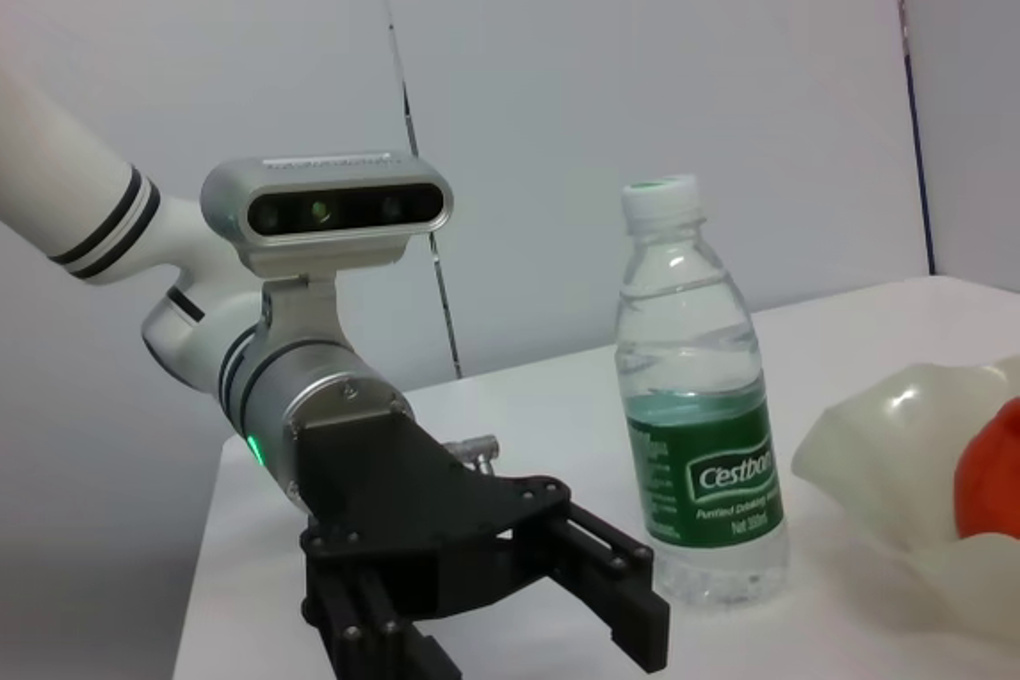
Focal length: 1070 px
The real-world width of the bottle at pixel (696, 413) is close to 2.3 inches.
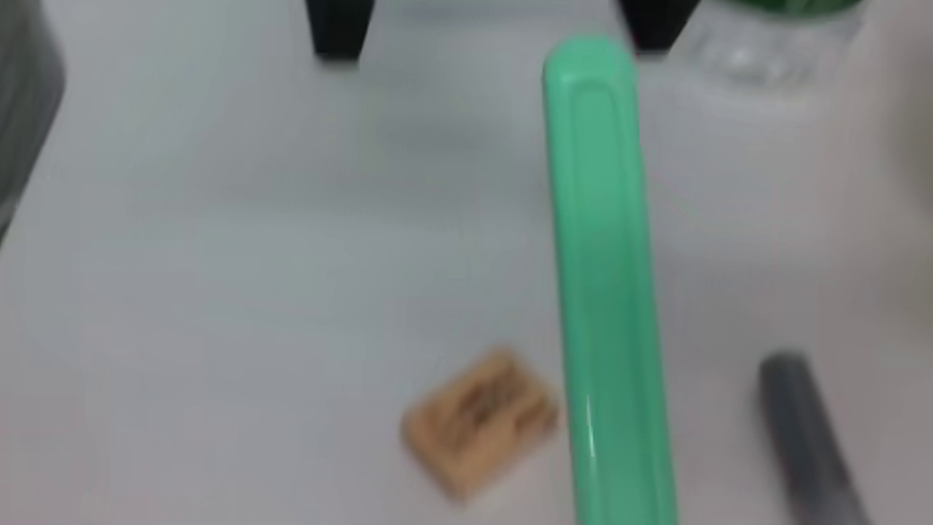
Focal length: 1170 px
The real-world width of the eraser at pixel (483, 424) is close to 0.9 inches.
